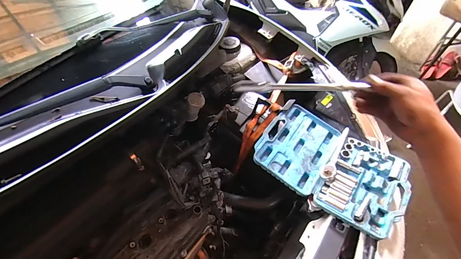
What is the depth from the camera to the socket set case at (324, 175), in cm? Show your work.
Edge pixels: (266, 127), (406, 208)
True size across the view ≈ 44.5 cm
Size in the image = √((406 − 266)² + (208 − 127)²) = 162 px
Focal length ≈ 250 px
Depth = focal length × true size / size in the image = 250 × 44.5 / 162 = 68.7 cm
